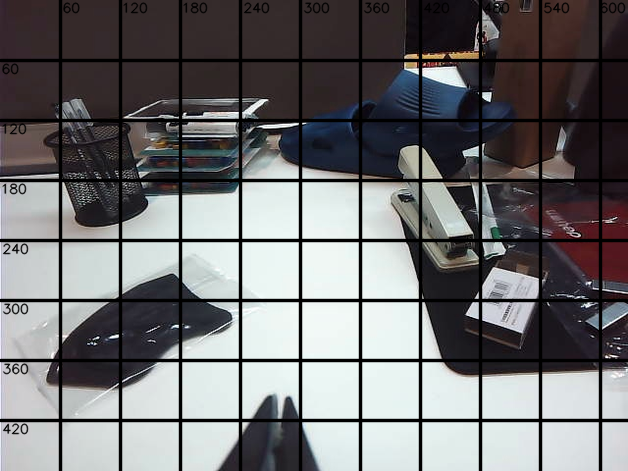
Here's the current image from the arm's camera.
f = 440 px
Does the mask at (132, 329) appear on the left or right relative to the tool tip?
The answer is left.
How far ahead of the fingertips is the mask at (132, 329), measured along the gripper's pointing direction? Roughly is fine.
The mask at (132, 329) is 19 centimetres ahead.
